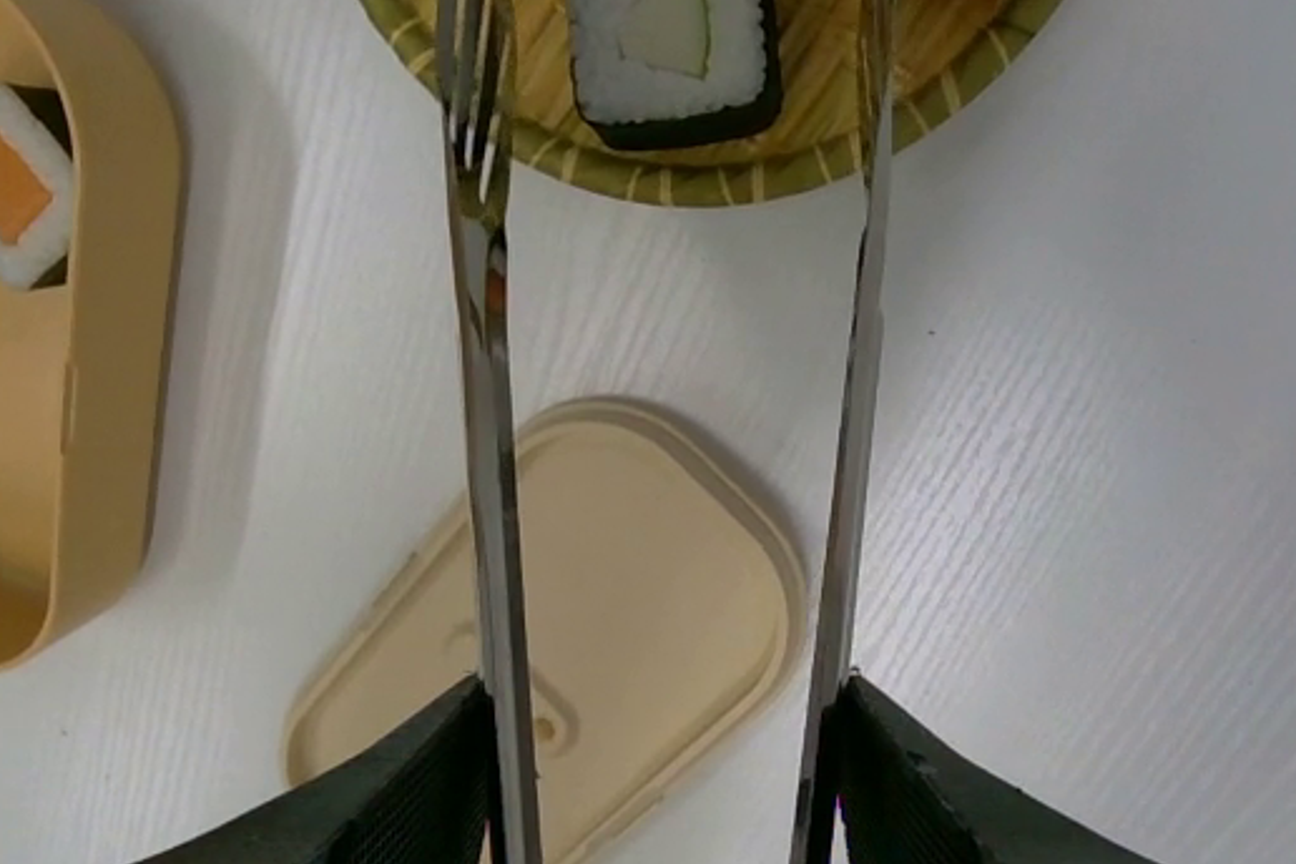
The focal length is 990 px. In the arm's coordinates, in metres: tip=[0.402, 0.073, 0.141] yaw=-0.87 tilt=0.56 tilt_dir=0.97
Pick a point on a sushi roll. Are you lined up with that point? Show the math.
Sushi roll: pixel (671, 33)
Spot straight below the gripper: (739, 488)
Offset right in the picture: about -0.014 m
Offset up in the picture: about 0.103 m
Picture right, in the arm's axes = (cos(yaw), sin(yaw)) = (cos(-0.87), sin(-0.87)) = (0.645, -0.764)
Picture up, in the arm's axes = (-sin(yaw), cos(yaw)) = (0.764, 0.645)
Move = offset right * picture right + offset up * picture up = -0.014 * (0.645, -0.764) + 0.103 * (0.764, 0.645) = (0.070, 0.077) m
Goal = tip + move = (0.402, 0.073) + (0.070, 0.077) = (0.472, 0.150) m
Length of the move = sqrt(0.070^2 + 0.077^2) = 0.104 m
Lined up (within 0.02 m)? 0.104 >= 0.02, so no
